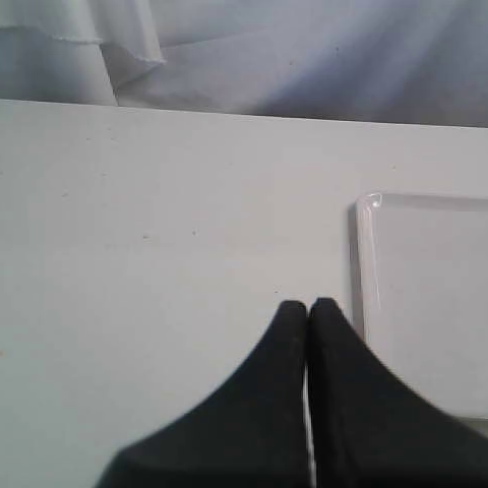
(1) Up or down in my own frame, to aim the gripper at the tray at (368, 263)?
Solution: Down
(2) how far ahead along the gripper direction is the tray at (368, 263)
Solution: 284 mm
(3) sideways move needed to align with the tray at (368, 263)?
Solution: Right by 53 mm
